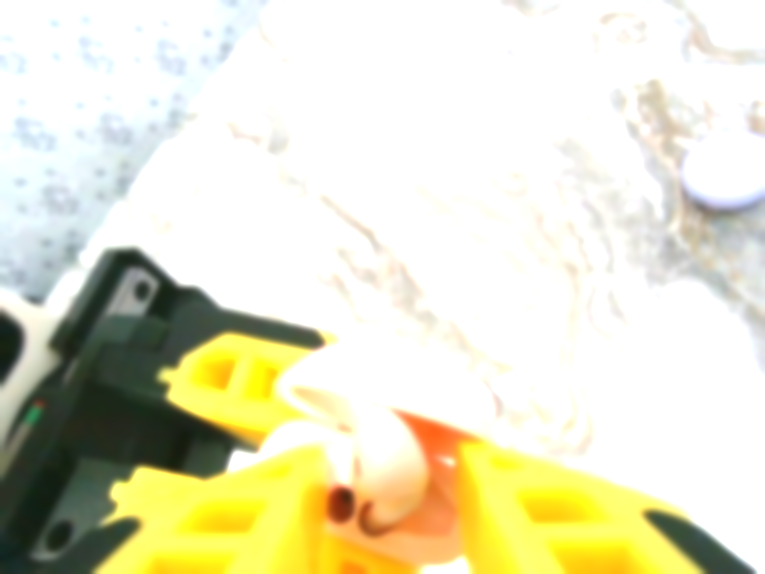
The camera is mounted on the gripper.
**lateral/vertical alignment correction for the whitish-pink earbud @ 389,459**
I'd say 0.0cm to the left and 0.8cm up.

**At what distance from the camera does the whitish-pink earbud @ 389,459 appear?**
Depth: 8.4cm.

